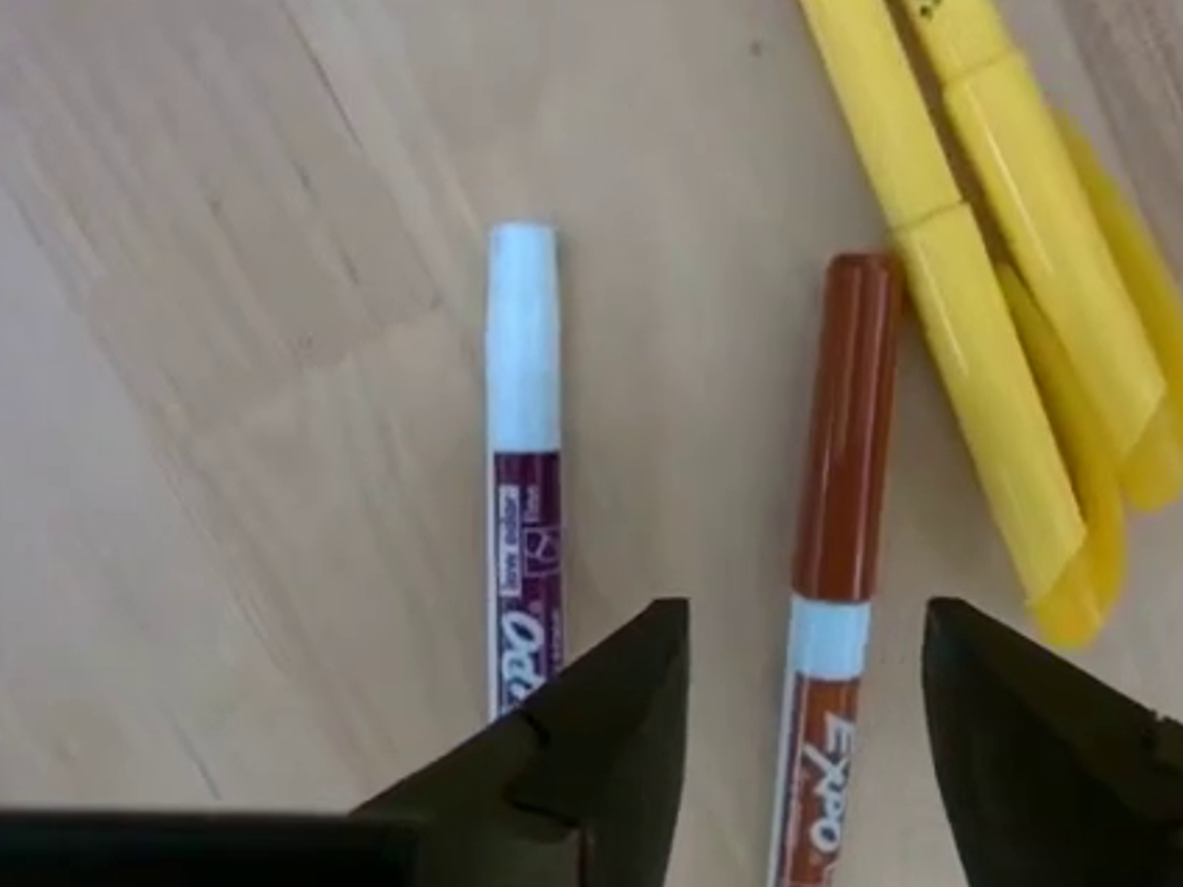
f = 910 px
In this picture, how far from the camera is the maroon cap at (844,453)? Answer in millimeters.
It's 117 millimeters away.
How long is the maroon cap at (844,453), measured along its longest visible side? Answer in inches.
I make the maroon cap at (844,453) about 1.8 inches.
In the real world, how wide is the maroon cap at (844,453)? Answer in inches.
It's about 0.4 inches across.
